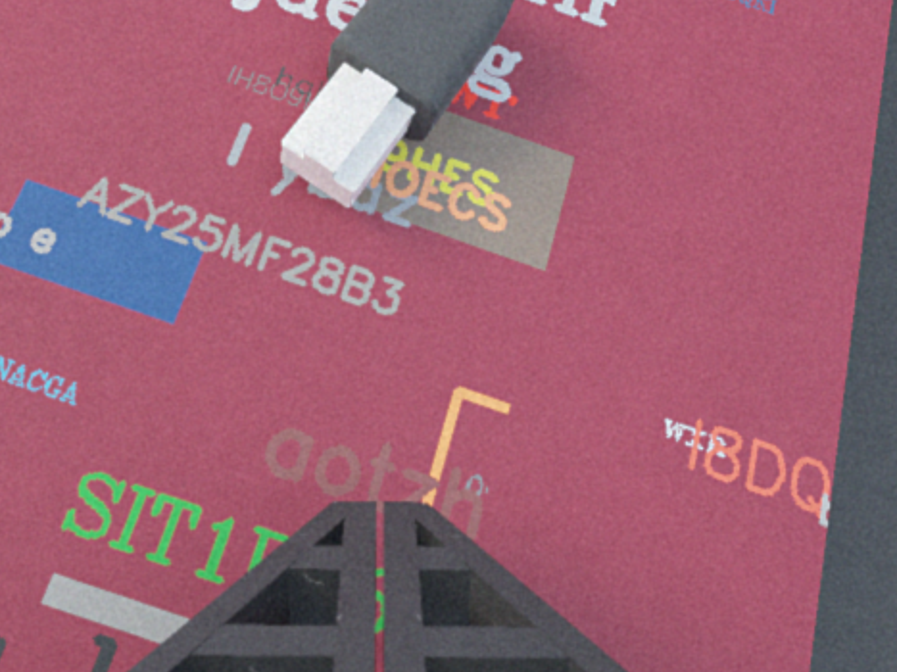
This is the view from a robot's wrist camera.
Prompt: Should the hand be moved left or right to match up with the book?
1. right
2. left
Response: 2

Prompt: Should the hand be moved left or right to match up with pixel <669, 450>?
1. right
2. left
Response: 1

Prompt: Should the hand be moved left or right to match up with pixel <650, 646>?
1. left
2. right
Response: 2

Prompt: With a tolerance of 38 millimeters, is the gripper pointed at the plug?
1. Yes
2. No
Response: 2

